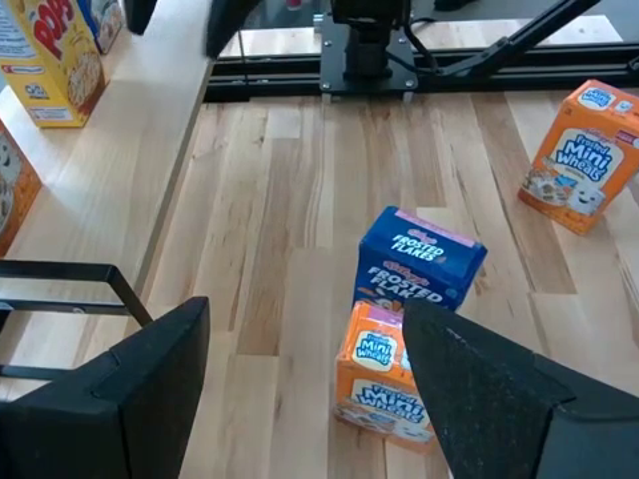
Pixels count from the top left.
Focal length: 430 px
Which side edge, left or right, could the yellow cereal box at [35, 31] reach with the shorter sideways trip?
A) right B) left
B)

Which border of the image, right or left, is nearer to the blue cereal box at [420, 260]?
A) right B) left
A)

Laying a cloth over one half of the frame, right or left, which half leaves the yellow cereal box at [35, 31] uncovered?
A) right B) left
A)

